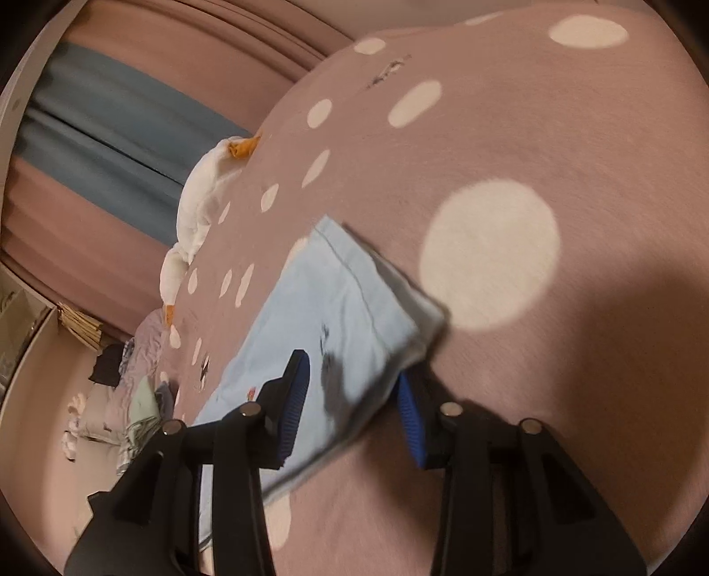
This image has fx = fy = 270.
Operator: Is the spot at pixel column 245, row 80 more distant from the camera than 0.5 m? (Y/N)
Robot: Y
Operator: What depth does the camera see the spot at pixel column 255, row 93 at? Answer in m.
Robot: around 0.984 m
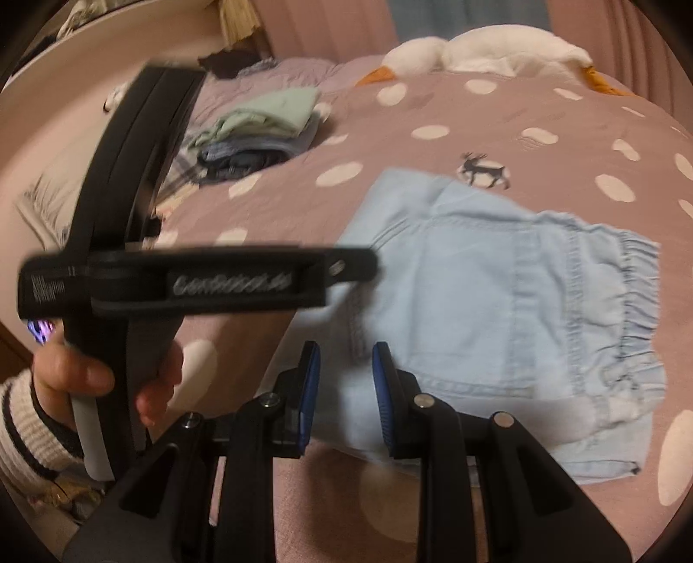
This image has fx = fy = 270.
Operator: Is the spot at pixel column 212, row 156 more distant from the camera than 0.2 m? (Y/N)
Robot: Y
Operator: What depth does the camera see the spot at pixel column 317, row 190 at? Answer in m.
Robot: around 0.346 m
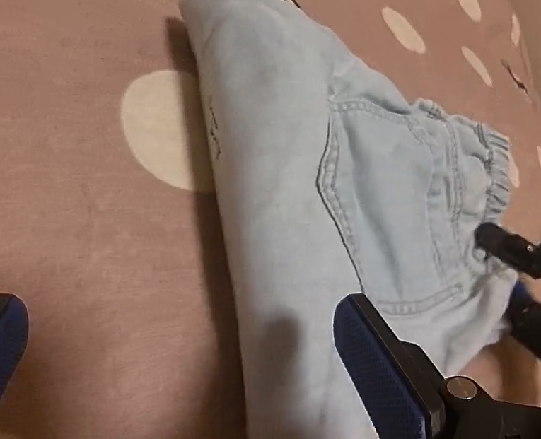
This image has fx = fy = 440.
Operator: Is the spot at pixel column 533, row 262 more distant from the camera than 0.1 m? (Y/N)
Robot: Y
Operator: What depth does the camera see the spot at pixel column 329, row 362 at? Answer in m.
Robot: around 0.145 m
